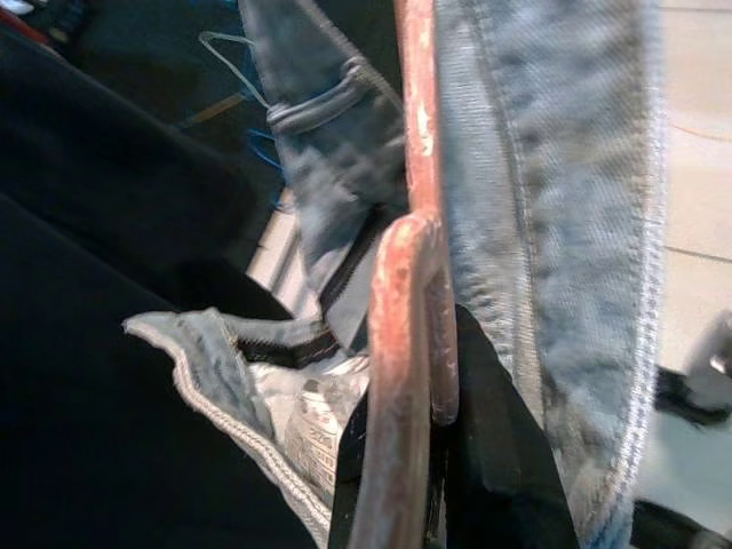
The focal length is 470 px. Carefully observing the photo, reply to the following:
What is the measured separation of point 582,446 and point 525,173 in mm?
64

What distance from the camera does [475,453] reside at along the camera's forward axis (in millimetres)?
62

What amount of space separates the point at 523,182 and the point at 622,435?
62mm

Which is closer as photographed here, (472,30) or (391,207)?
(472,30)

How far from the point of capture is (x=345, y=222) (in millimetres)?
204

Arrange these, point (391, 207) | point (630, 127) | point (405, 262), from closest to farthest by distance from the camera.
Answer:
point (405, 262) < point (630, 127) < point (391, 207)

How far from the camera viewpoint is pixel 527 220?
114 mm

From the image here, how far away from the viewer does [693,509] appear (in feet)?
2.234

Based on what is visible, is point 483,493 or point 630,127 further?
point 630,127

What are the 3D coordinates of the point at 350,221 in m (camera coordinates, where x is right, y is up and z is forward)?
(-0.009, 0.023, 0.203)

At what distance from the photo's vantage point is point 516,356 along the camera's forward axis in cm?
11.0

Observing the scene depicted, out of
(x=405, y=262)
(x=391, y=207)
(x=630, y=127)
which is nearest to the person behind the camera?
(x=405, y=262)

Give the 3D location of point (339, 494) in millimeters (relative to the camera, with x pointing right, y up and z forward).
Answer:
(-4, -31, 64)

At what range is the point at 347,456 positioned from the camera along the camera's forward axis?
0.066 m

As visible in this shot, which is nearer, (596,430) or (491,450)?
(491,450)

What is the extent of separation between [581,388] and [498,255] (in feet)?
0.121

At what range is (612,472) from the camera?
8.0 centimetres

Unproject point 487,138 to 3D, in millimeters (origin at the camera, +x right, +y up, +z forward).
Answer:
(29, 34, 116)

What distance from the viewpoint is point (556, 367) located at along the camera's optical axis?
0.104m

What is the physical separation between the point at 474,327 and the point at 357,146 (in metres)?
0.110

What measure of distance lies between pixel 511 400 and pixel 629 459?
28 millimetres

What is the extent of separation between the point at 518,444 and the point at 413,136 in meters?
0.047

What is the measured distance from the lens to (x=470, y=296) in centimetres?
11.7
